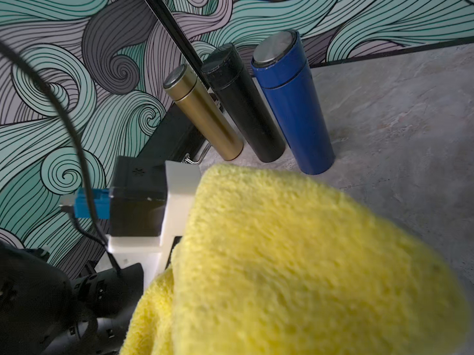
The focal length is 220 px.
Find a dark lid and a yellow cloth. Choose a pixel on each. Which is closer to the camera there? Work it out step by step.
Dark lid: at (223, 65), depth ≈ 32.7 cm
Yellow cloth: at (310, 297), depth ≈ 4.8 cm
Depths: 4.8 < 32.7
Answer: yellow cloth
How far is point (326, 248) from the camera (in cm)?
5.0
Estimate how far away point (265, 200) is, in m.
0.056
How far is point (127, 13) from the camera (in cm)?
64.3
